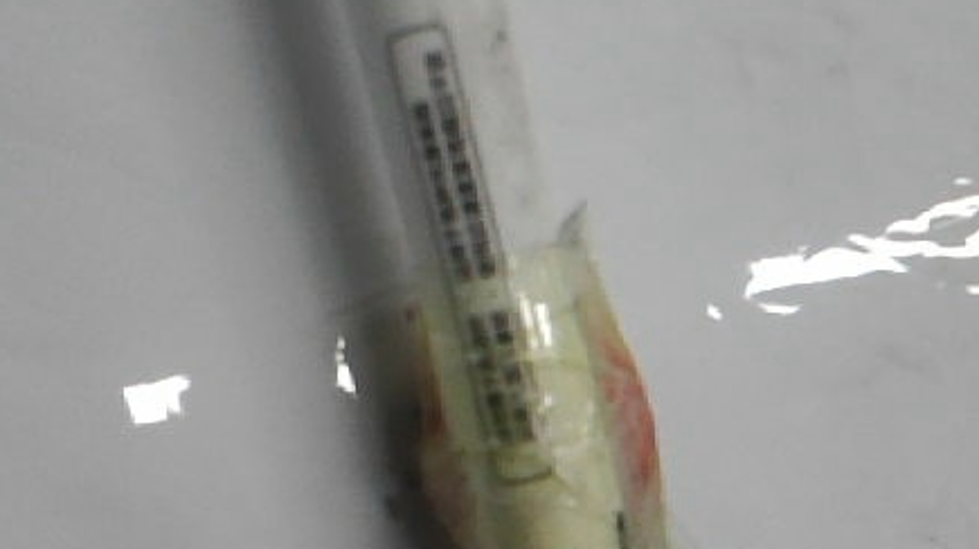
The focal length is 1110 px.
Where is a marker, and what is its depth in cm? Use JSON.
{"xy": [539, 451], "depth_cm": 10.8}
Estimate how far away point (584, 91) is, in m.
0.132
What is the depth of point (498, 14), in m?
0.106
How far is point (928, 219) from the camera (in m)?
0.155
